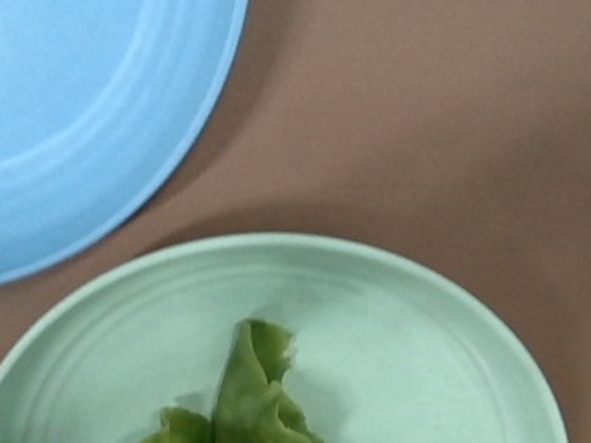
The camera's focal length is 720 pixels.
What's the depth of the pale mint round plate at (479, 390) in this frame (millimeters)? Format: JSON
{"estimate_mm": 230}

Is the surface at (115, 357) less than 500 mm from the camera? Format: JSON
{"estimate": true}

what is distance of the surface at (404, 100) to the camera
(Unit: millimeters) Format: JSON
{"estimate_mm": 219}

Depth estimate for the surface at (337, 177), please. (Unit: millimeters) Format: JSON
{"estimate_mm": 225}

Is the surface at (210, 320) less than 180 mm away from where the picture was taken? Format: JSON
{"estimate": false}

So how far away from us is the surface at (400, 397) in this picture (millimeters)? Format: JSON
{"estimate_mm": 237}

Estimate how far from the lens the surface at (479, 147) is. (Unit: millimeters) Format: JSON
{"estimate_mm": 225}

